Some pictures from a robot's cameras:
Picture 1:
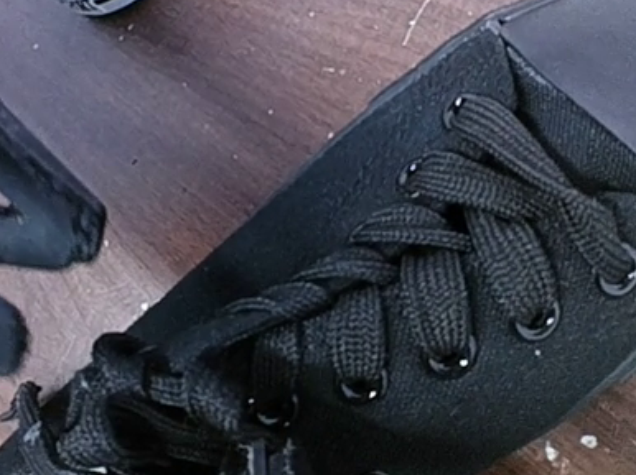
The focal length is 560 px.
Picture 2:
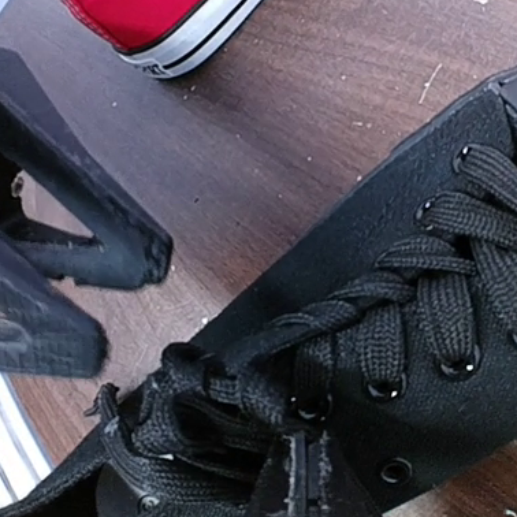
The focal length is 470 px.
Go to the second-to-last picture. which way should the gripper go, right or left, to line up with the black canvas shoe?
Right
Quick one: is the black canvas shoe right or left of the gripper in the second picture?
Right
